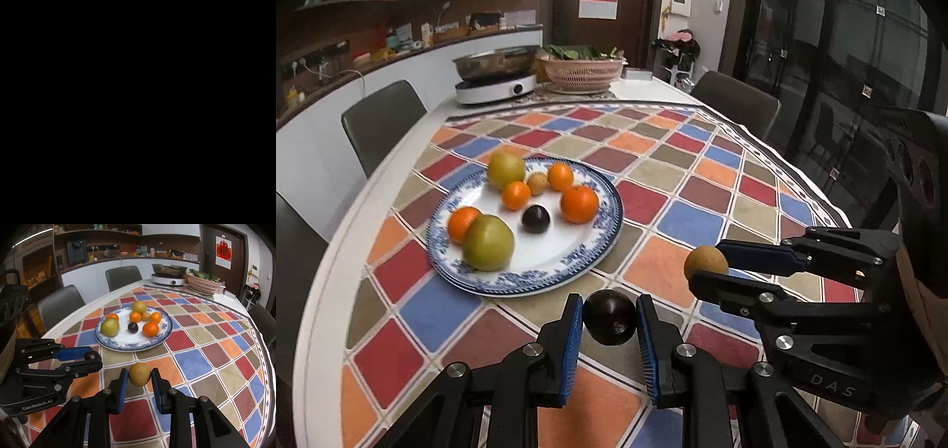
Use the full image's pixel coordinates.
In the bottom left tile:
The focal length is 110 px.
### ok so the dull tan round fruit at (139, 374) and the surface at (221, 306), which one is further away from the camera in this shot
surface at (221, 306)

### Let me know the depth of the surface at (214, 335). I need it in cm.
25.4

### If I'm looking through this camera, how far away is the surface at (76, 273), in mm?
676

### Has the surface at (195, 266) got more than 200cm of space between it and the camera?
no

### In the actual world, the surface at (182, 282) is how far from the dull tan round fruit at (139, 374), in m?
0.713

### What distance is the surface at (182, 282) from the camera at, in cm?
59.4

